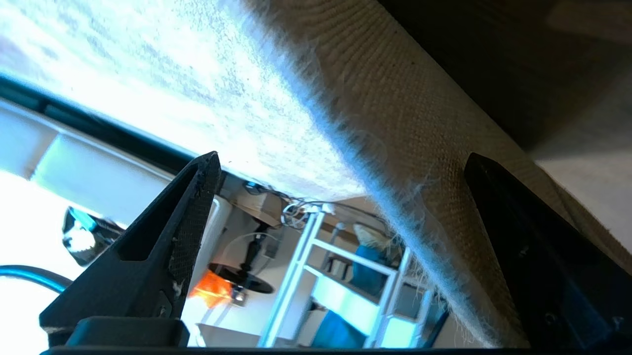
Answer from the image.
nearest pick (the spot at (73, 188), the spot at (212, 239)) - the spot at (73, 188)
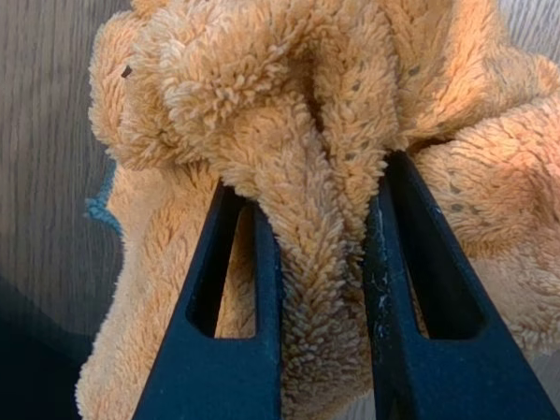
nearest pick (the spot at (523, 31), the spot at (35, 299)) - the spot at (523, 31)
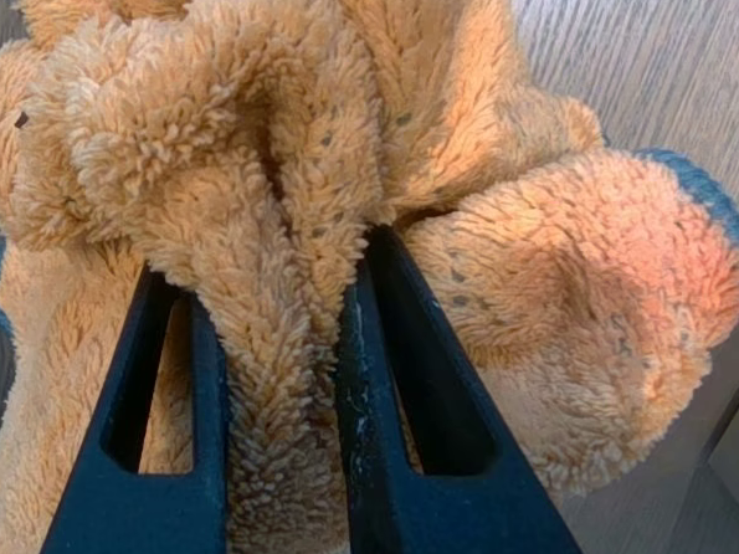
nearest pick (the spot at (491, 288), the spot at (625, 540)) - the spot at (491, 288)
